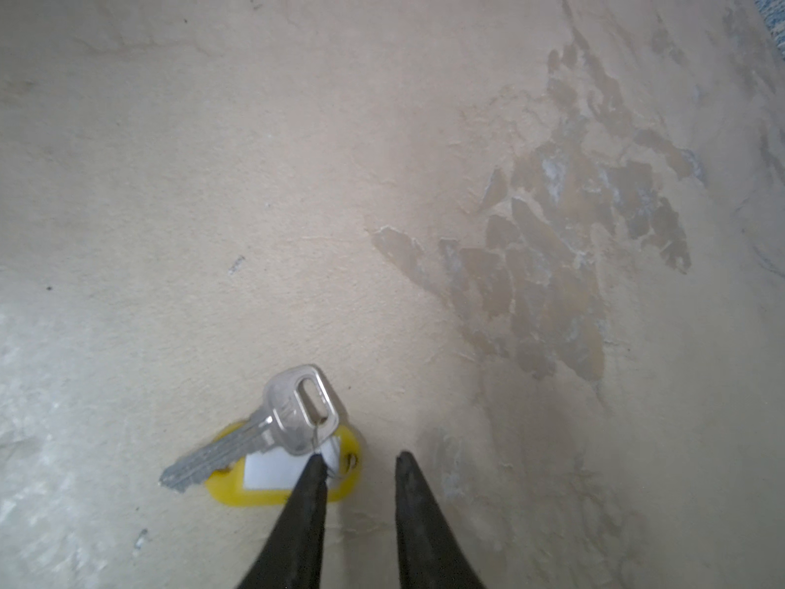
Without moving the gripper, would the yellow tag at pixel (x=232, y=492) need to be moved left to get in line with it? no
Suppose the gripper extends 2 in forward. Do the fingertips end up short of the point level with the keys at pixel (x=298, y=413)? no
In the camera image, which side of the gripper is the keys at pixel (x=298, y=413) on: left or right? left
